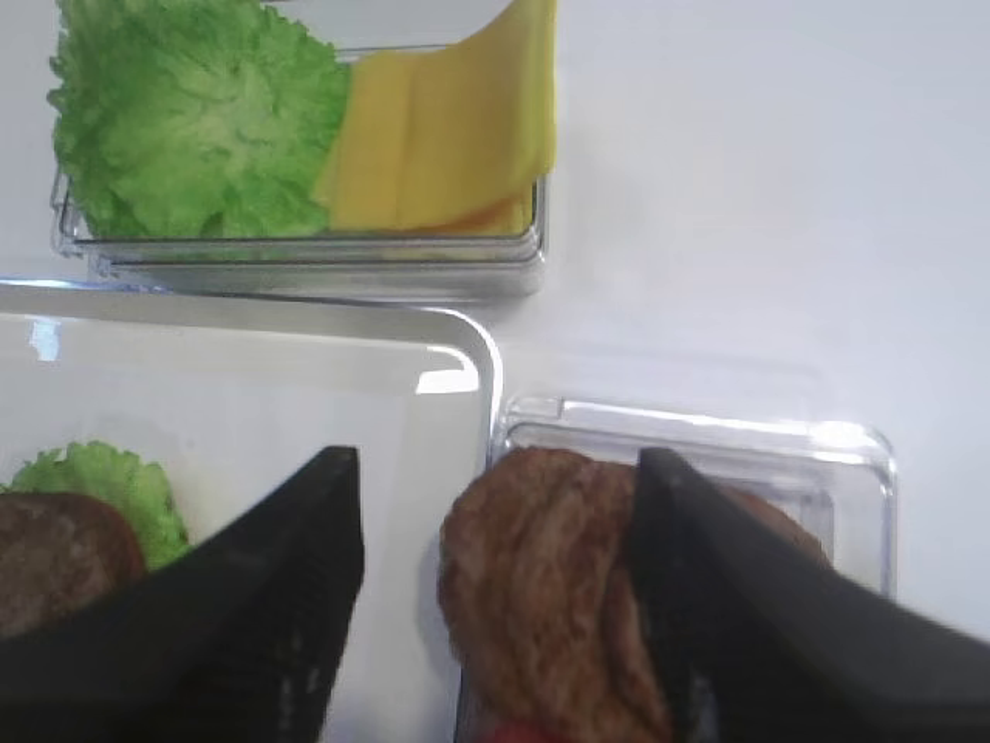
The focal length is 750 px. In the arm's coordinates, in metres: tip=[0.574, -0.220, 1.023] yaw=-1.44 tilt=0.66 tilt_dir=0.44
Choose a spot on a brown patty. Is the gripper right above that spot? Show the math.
Brown patty: at (70, 550)
Where the gripper would land: (589, 548)
Offset right in the picture ≈ -0.198 m
Offset up in the picture ≈ -0.002 m
Picture right, in the arm's axes = (cos(yaw), sin(yaw)) = (cos(-1.44), sin(-1.44)) = (0.130, -0.991)
Picture up, in the arm's axes = (-sin(yaw), cos(yaw)) = (0.991, 0.130)
Move = offset right · picture right + offset up · picture up = -0.198 · (0.130, -0.991) + (-0.002) · (0.991, 0.130) = (-0.028, 0.196) m
Target = tip + move = (0.574, -0.220) + (-0.028, 0.196) = (0.546, -0.024) m
Distance to move = √((-0.028)² + 0.196²) = 0.198 m
Lined up (within 0.02 m)? 0.198 ≥ 0.02, so no
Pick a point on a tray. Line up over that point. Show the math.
Tray: at (225, 387)
Where the gripper would land: (589, 548)
Offset right in the picture ≈ -0.170 m
Offset up in the picture ≈ 0.070 m
Picture right, in the arm's axes = (cos(yaw), sin(yaw)) = (cos(-1.44), sin(-1.44)) = (0.130, -0.991)
Picture up, in the arm's axes = (-sin(yaw), cos(yaw)) = (0.991, 0.130)
Move = offset right · picture right + offset up · picture up = -0.170 · (0.130, -0.991) + 0.070 · (0.991, 0.130) = (0.047, 0.178) m
Target = tip + move = (0.574, -0.220) + (0.047, 0.178) = (0.621, -0.042) m
Distance to move = √(0.047² + 0.178²) = 0.184 m
Lined up to begin with (within 0.02 m)? 0.184 ≥ 0.02, so no
